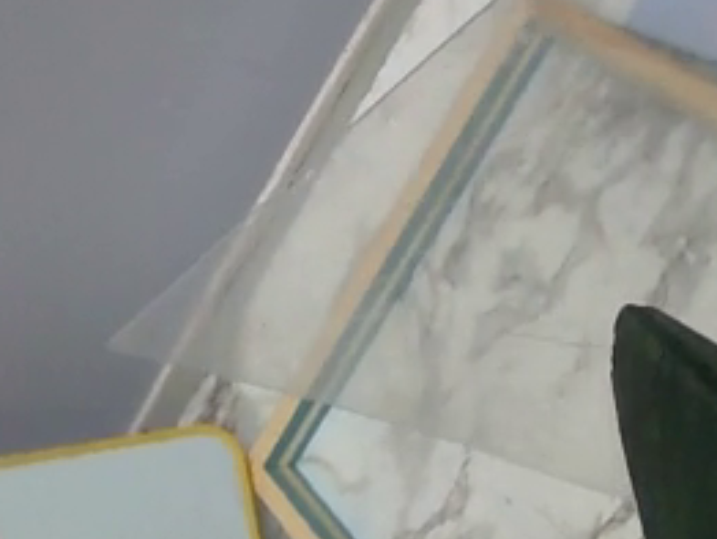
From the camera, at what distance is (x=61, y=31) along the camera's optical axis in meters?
0.56

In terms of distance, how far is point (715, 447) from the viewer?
11.2 centimetres

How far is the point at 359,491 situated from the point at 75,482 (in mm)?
165

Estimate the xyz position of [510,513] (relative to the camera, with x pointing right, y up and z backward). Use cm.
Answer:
(7.7, -12.4, -56.0)

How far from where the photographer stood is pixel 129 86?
608 mm

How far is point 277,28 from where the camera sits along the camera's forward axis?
649 millimetres

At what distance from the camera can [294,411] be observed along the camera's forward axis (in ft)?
2.12

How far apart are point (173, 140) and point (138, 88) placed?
0.05m

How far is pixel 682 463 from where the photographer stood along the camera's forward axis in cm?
12.2

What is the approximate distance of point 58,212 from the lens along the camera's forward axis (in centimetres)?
62.8

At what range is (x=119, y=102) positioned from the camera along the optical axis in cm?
60.9

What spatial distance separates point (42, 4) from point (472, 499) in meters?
0.34

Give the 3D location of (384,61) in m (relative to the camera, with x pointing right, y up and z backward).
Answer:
(0.016, 0.130, -0.664)

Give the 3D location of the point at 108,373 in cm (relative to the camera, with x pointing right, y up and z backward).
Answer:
(-17.0, -7.0, -73.4)

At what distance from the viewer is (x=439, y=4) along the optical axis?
2.096 ft
